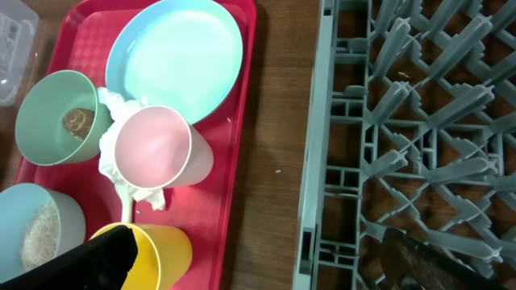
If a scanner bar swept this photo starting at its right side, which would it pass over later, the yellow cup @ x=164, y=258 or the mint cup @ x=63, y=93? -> The mint cup.
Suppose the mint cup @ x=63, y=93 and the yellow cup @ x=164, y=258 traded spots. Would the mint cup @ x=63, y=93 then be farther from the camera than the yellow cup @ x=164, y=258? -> No.
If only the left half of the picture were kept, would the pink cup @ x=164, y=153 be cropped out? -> No.
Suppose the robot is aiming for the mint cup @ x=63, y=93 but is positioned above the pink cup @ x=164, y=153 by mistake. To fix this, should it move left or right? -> Left.
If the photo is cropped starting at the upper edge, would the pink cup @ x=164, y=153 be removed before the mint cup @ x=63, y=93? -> No.
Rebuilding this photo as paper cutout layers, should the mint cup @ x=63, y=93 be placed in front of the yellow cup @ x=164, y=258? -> No.
